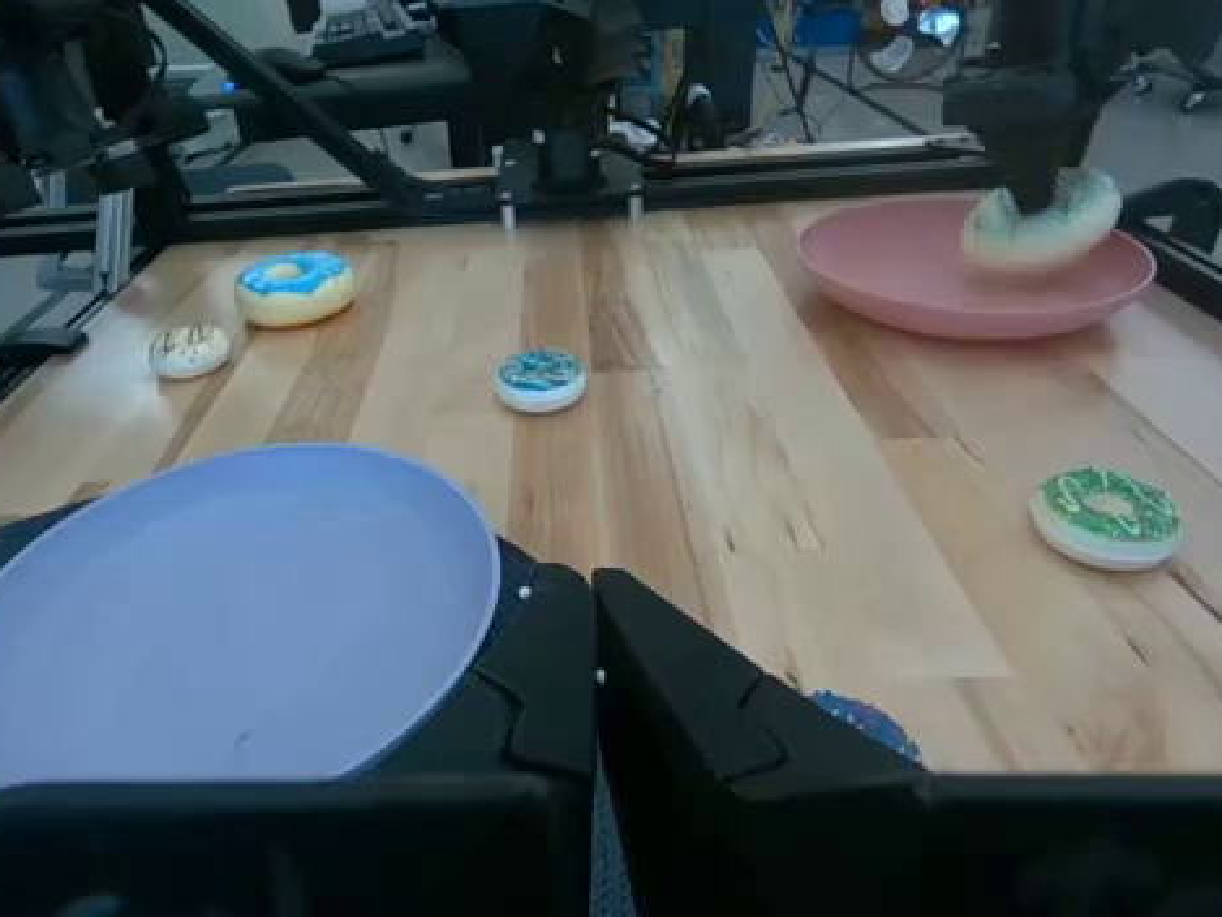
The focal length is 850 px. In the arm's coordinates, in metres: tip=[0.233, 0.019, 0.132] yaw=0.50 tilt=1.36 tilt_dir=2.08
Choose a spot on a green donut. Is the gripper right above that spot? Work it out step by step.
Green donut: pixel (1111, 504)
Spot straight below the gripper: below the image
Error right in the image ≈ 0.220 m
Error up in the image ≈ 0.182 m
Image right, in the arm's axes = (cos(yaw), sin(yaw)) = (cos(0.50), sin(0.50)) = (0.878, 0.479)
Image up, in the arm's axes = (-sin(yaw), cos(yaw)) = (-0.479, 0.878)
Move = error right × image right + error up × image up = 0.220 × (0.878, 0.479) + 0.182 × (-0.479, 0.878) = (0.106, 0.265) m
Target = tip + move = (0.233, 0.019) + (0.106, 0.265) = (0.339, 0.284) m
Distance to move = √(0.106² + 0.265²) = 0.285 m
Lined up (within 0.02 m)? 0.285 ≥ 0.02, so no
